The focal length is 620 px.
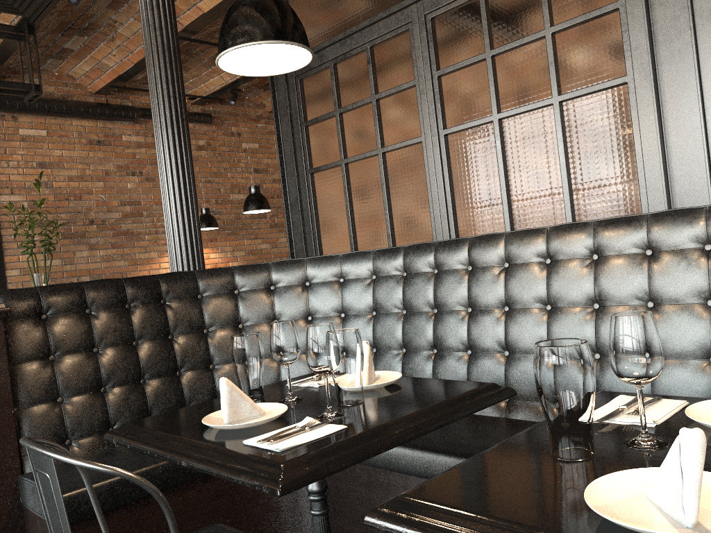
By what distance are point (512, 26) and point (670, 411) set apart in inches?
82.1

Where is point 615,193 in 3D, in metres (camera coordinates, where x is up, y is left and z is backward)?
(0.30, -1.08, -2.57)

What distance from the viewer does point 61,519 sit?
4.12 feet

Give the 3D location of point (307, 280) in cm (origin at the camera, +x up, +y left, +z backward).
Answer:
(-7, 24, -310)

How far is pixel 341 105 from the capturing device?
12.1 ft

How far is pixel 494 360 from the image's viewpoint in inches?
95.3

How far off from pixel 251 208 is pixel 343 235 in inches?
101

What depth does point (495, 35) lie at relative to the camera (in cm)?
291

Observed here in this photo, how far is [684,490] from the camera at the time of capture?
2.61 feet

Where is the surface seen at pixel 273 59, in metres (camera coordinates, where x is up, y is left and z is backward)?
(0.66, 0.26, -1.97)

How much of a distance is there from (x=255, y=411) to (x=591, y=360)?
3.08 feet

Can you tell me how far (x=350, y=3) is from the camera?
3.56 meters

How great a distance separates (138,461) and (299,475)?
1280 mm

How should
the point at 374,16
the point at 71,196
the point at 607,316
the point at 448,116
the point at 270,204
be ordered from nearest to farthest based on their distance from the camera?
the point at 607,316 → the point at 448,116 → the point at 374,16 → the point at 71,196 → the point at 270,204

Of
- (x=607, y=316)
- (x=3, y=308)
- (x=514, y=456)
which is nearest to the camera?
(x=514, y=456)

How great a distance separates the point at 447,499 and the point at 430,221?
2363 mm

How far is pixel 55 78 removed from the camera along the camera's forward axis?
22.8ft

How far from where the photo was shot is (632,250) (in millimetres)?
2082

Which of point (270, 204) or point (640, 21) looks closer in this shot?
point (640, 21)

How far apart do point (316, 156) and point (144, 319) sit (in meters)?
1.59

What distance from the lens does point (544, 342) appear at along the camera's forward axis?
1.16m

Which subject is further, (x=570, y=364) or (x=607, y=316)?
(x=607, y=316)
